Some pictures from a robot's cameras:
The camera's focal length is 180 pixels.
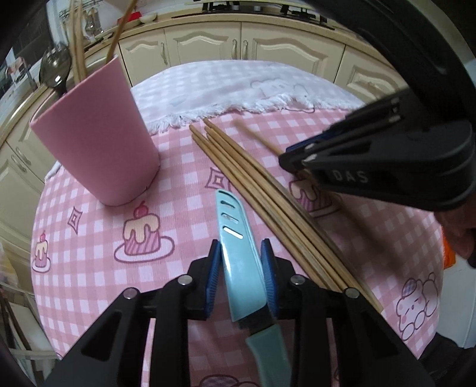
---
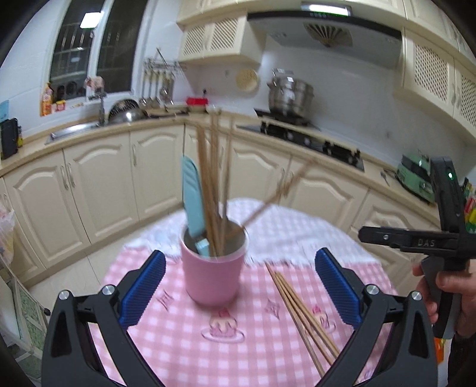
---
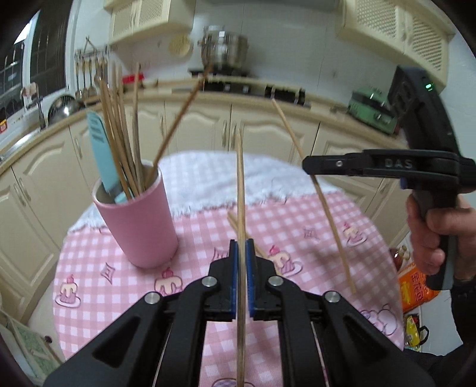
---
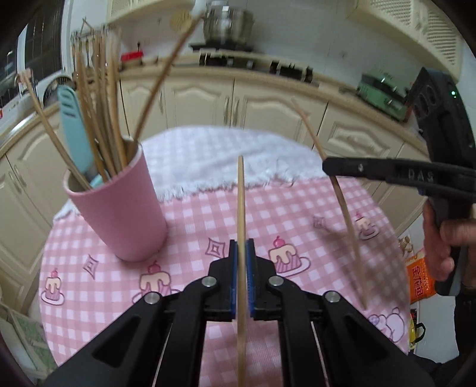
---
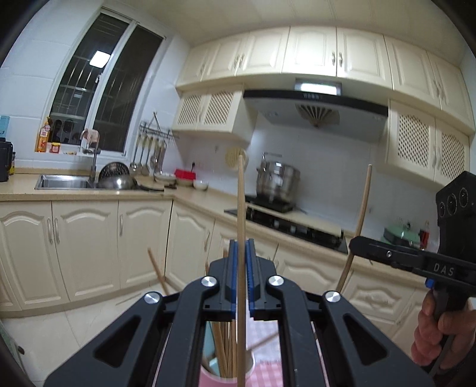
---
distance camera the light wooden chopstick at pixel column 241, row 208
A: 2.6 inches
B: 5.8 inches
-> B
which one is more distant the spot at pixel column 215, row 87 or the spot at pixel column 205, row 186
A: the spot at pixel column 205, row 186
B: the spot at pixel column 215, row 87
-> A
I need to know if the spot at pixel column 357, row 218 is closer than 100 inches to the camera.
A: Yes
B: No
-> A
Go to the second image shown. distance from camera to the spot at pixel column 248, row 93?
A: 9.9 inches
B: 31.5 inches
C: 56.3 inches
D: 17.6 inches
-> C
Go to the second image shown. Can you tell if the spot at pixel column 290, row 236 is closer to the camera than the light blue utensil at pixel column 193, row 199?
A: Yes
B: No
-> B
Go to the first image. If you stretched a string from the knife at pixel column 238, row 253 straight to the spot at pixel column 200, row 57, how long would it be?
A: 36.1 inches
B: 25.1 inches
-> A
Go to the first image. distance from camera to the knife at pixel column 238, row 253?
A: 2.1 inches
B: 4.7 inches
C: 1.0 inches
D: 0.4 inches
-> B
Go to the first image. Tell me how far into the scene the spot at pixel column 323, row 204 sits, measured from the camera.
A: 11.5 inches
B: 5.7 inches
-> B
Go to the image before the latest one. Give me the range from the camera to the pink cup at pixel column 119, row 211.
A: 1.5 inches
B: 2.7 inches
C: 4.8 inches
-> C
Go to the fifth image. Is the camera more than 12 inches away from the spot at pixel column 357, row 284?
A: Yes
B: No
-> A
